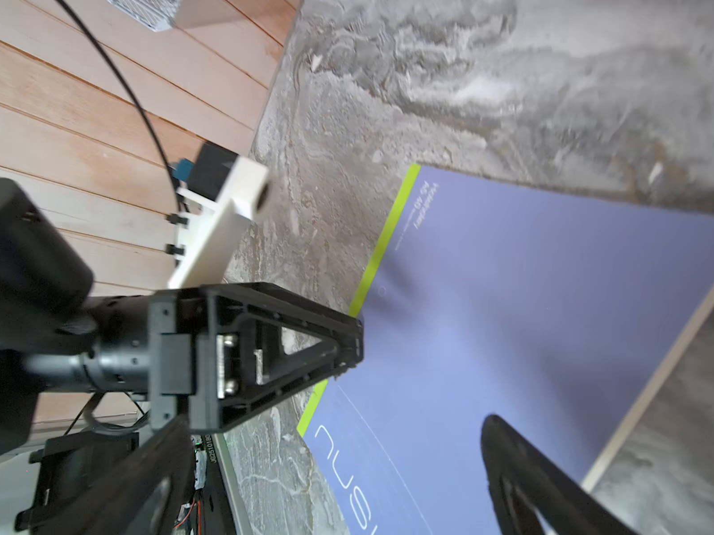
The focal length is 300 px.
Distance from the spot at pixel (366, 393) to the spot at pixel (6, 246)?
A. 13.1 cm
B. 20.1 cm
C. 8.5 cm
B
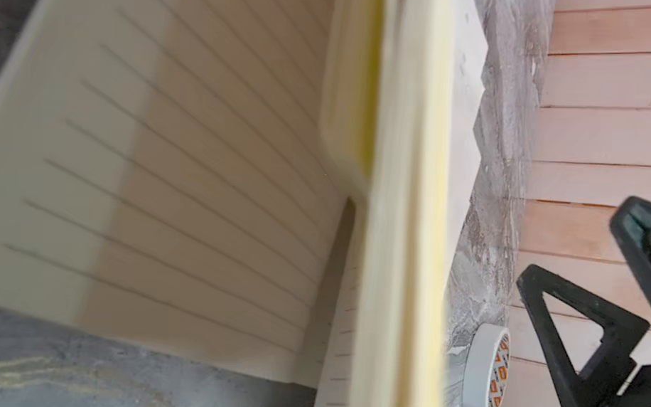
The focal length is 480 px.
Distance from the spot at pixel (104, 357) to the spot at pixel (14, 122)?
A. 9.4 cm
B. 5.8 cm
B
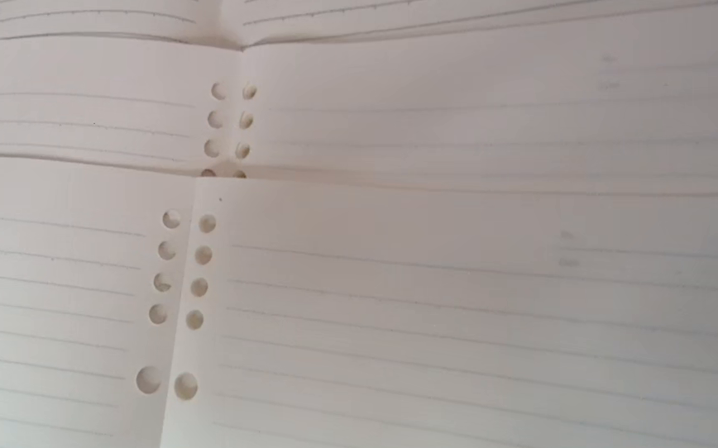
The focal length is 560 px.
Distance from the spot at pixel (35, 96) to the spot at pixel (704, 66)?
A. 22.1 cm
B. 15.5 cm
A
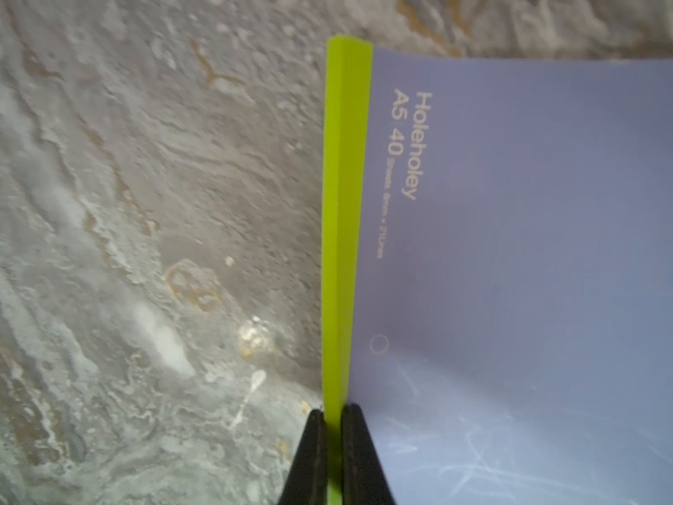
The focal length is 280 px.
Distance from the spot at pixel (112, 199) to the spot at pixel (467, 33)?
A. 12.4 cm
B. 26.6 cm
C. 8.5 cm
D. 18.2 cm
A
